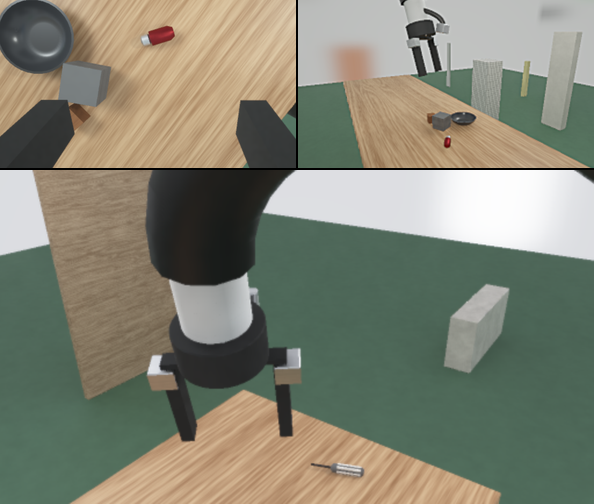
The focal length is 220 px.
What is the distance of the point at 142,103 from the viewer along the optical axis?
345 millimetres

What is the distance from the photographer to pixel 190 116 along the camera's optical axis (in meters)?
0.342

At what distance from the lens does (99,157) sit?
36.6cm

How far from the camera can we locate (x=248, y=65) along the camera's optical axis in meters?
0.320

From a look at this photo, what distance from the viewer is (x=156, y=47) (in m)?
0.328

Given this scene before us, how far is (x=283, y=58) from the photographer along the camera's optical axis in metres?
0.313

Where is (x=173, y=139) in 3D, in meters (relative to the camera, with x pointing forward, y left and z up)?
(0.351, -0.041, -0.088)

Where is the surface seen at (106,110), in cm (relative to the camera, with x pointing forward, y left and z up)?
(35.1, 6.1, -4.1)

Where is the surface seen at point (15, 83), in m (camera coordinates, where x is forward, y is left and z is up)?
(0.355, 0.194, 0.002)

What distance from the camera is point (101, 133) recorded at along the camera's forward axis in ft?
1.176

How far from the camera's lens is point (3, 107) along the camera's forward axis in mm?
363

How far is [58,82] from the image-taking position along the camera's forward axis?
1.147 ft
